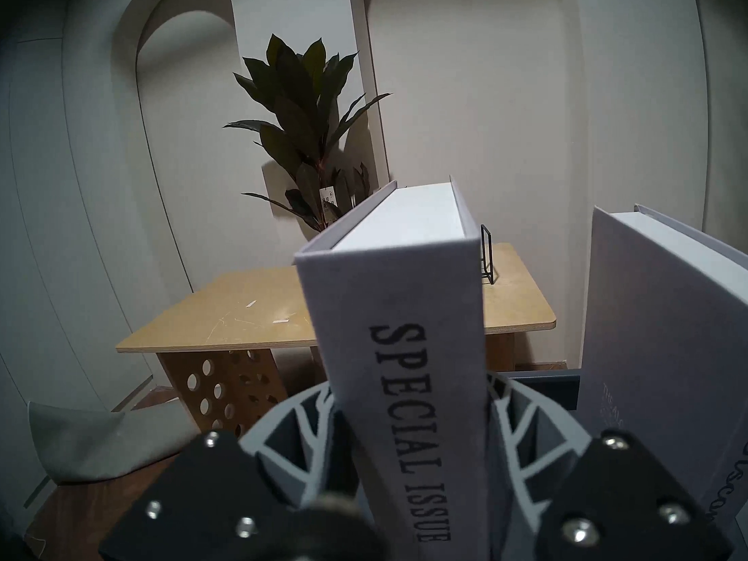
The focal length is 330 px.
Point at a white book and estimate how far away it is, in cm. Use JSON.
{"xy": [391, 275], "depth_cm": 8.0}
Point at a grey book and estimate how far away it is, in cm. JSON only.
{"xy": [704, 345], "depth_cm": 10.4}
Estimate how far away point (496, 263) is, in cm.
102.1
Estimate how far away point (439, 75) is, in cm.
127.4
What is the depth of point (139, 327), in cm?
175.2
